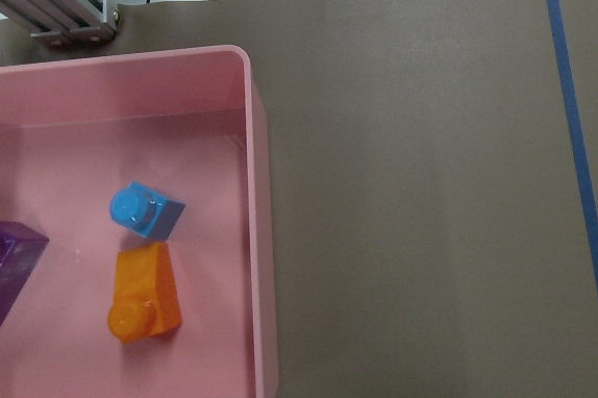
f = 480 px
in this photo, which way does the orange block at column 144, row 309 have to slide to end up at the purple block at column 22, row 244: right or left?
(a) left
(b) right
a

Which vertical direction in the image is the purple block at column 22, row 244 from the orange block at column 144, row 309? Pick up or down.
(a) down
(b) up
b

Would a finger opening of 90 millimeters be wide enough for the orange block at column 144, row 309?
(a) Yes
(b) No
a

